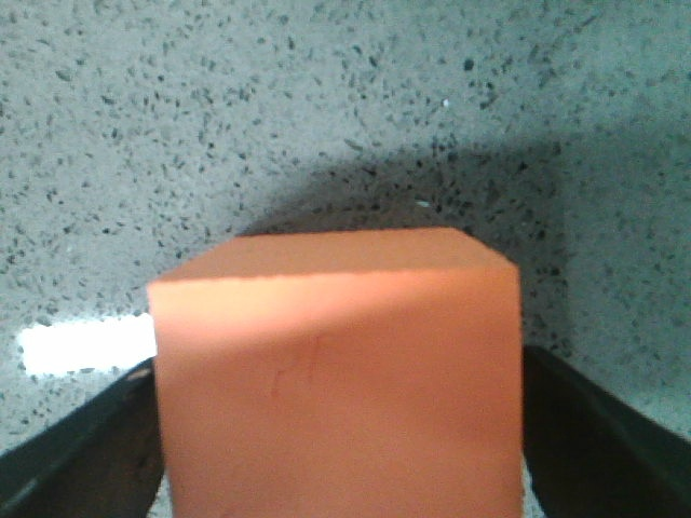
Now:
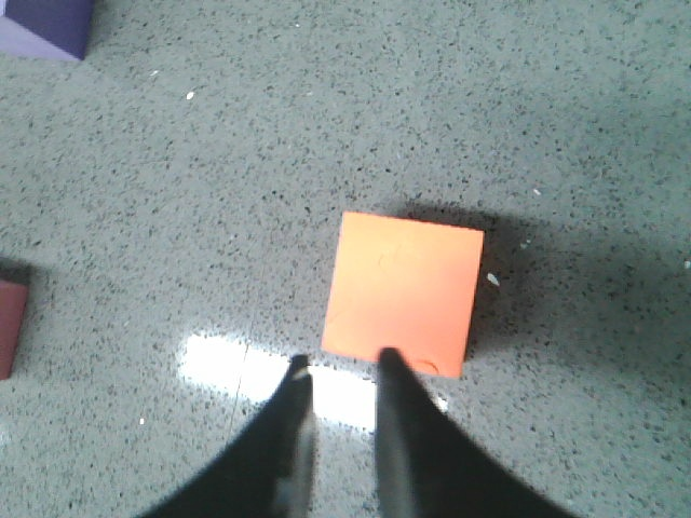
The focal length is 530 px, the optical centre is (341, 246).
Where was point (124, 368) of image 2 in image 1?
out of view
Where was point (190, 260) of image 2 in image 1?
out of view
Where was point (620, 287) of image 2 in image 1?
out of view
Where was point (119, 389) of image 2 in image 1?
out of view
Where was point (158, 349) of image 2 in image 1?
out of view
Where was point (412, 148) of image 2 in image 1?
out of view
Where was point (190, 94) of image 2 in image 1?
out of view
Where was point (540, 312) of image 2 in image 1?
out of view
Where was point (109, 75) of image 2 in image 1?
out of view
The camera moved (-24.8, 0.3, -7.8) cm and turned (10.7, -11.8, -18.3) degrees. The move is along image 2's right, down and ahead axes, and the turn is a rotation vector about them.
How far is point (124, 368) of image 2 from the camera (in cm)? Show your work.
Match in image 1: out of view, so can't triangulate
Depth by eye ≈ 31.0 cm
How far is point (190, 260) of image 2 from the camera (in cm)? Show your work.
Match in image 1: out of view, so can't triangulate
Depth by eye ≈ 30.7 cm
